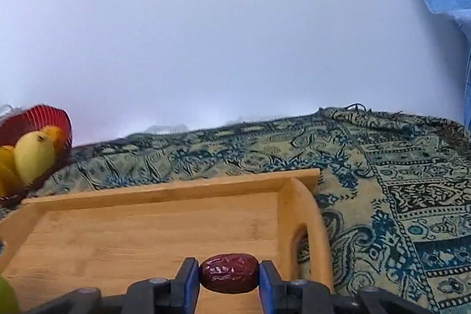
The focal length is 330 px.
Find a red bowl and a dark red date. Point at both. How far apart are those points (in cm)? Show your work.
Red bowl: at (39, 117), depth ≈ 56.8 cm
Dark red date: at (222, 273), depth ≈ 13.0 cm
Difference in the image plane ≈ 42.0 cm
Depth difference = 56.8 − 13.0 = 43.8 cm
Total distance = √(difference in the image plane² + depth difference²) = √(42.0² + 43.8²) = 60.7 cm
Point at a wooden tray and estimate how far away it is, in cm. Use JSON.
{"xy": [110, 239], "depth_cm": 31.5}
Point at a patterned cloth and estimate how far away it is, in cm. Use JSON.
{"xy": [424, 219], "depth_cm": 26.9}
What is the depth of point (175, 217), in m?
0.326
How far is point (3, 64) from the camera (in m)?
0.642
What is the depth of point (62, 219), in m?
0.367
